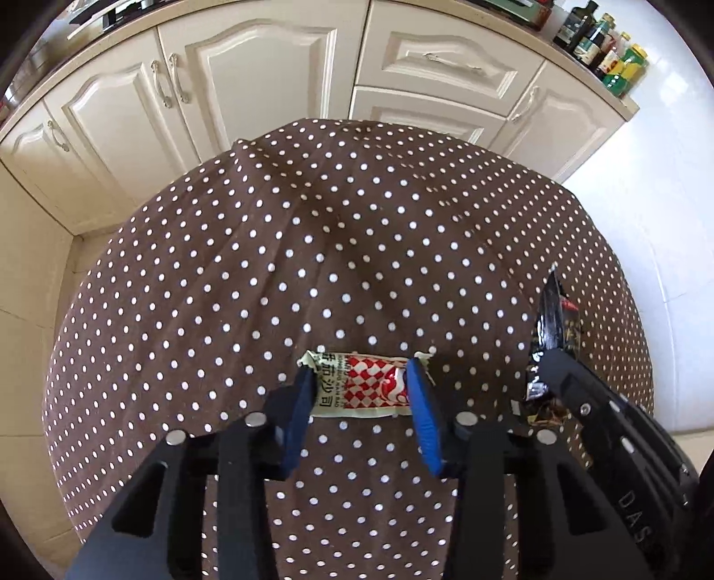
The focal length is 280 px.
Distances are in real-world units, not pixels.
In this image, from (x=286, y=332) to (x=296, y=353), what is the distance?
0.01m

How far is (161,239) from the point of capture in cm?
13.2

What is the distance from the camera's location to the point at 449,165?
179 millimetres

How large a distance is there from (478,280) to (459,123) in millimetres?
640

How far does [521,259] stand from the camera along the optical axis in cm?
16.5

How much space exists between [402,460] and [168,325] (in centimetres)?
13.9

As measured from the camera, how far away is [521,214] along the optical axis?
0.585ft

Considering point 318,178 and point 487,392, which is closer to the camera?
point 487,392

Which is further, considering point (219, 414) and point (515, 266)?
point (515, 266)

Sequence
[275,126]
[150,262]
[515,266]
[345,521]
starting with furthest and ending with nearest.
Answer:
[275,126] > [515,266] > [150,262] > [345,521]

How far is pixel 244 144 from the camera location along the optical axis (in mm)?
158

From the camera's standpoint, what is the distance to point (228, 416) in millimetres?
113

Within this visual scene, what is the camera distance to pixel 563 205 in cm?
18.9

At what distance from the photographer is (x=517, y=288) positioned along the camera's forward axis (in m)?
0.15

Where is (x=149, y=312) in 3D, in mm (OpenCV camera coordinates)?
(-117, 9, 119)

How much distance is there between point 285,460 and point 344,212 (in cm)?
13.0

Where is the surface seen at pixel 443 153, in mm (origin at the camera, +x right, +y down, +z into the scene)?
(64, -111, 183)
